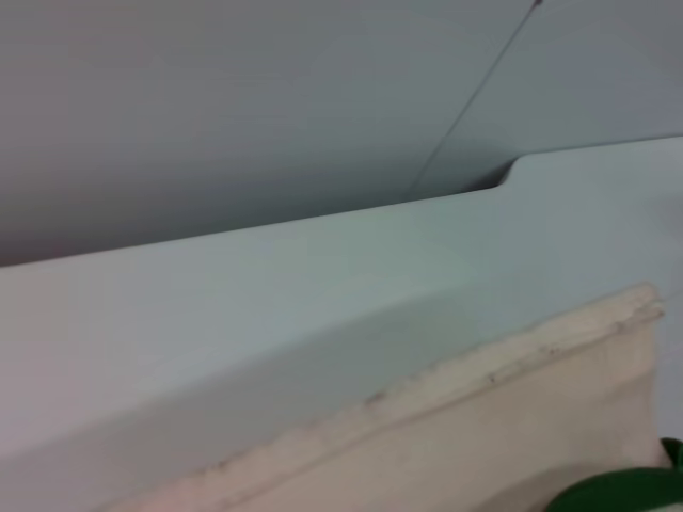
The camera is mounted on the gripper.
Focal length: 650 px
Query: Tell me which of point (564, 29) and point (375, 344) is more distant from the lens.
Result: Point (564, 29).
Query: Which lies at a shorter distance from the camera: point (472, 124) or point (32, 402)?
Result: Point (32, 402).
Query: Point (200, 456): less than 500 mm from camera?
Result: Yes.
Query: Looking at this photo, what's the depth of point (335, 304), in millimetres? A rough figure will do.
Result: About 309 mm.
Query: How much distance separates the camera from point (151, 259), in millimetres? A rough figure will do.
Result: About 288 mm.
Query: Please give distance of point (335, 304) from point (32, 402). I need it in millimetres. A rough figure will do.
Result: About 135 mm.
